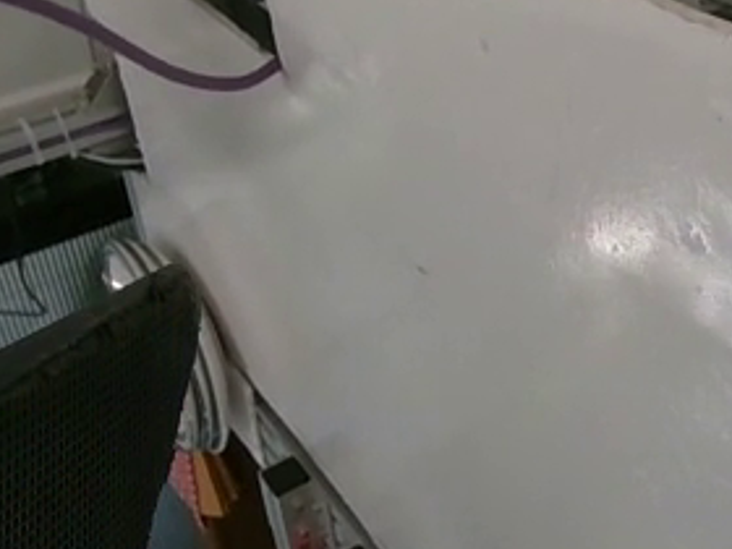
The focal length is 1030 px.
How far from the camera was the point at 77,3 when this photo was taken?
2.953ft

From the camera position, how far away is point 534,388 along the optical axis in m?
0.414

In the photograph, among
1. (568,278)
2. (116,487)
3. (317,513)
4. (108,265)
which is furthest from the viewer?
(108,265)

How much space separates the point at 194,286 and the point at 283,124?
39.0 cm

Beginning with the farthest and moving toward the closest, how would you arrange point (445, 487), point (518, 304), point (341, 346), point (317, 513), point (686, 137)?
point (317, 513) → point (341, 346) → point (445, 487) → point (518, 304) → point (686, 137)

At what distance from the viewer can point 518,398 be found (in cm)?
43.1

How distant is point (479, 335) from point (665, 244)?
15.6 centimetres

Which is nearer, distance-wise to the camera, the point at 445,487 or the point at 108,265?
the point at 445,487

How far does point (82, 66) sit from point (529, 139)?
26.63 inches

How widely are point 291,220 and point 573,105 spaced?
1.067 ft

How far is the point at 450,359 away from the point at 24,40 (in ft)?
1.889

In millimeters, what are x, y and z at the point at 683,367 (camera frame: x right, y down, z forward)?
(99, 29, 313)

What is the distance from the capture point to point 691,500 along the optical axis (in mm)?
340

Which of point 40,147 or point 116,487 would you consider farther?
point 40,147

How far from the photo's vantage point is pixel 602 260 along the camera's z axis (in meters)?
0.329

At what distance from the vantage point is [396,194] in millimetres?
463

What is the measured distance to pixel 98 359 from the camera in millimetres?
121

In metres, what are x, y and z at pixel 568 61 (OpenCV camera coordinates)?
(0.062, -0.065, 0.303)

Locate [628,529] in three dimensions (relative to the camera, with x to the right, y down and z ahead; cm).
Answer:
(10.0, 9.7, 39.0)

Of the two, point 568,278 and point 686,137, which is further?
point 568,278

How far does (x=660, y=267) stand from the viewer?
302mm

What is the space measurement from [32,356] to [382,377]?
47.4 cm

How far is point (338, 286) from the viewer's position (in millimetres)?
588
